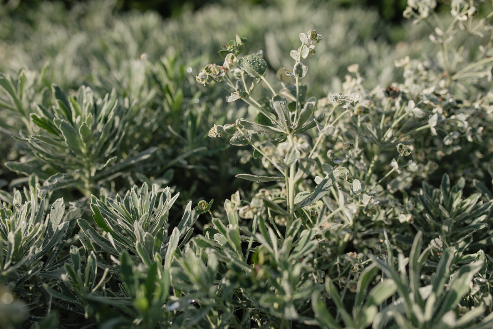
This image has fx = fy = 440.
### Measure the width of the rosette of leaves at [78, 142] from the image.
0.095 m

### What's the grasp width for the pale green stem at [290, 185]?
0.005 m

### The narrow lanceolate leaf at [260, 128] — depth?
0.308 m

